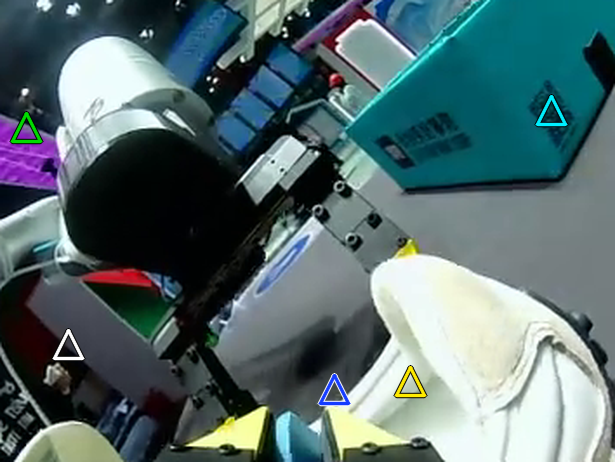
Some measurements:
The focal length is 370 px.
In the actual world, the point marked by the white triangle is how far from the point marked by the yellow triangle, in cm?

585.6

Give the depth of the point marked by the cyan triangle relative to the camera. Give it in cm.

24.0

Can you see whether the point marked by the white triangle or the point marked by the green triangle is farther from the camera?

point marked by the green triangle

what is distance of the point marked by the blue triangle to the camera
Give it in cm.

30.9

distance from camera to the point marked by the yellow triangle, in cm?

11.1

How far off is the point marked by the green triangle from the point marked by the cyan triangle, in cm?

795.8

